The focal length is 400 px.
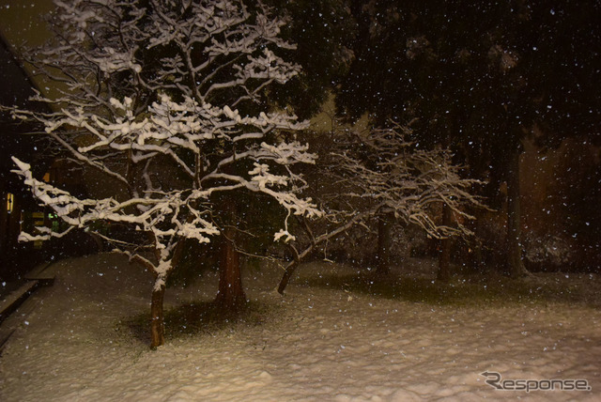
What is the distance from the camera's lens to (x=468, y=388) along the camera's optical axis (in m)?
5.03

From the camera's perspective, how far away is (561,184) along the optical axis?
19.2 meters

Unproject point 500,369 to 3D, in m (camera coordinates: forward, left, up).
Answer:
(5.62, -2.81, -2.36)

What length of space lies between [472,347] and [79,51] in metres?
8.33

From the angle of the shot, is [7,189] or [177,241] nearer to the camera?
[177,241]

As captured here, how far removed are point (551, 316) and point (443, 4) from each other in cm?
906

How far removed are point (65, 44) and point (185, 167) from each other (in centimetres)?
327

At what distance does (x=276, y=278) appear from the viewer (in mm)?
15141

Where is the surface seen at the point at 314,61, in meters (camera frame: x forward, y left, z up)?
(9.63, -0.33, 3.35)

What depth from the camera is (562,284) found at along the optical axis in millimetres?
13906

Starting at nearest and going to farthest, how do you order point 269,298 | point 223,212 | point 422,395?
point 422,395 < point 223,212 < point 269,298

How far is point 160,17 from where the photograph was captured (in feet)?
23.8

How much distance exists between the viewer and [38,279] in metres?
11.8

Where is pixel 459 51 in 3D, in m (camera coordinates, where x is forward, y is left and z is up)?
(11.44, -4.55, 4.28)

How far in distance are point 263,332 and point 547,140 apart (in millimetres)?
12235

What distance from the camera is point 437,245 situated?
818 inches

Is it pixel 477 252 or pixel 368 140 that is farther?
pixel 477 252

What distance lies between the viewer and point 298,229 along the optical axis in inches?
645

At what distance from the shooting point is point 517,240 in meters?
15.1

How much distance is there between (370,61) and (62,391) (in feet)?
38.4

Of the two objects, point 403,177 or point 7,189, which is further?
point 7,189

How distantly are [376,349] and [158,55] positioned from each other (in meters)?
7.06

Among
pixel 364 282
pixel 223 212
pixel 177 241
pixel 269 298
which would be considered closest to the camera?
pixel 177 241
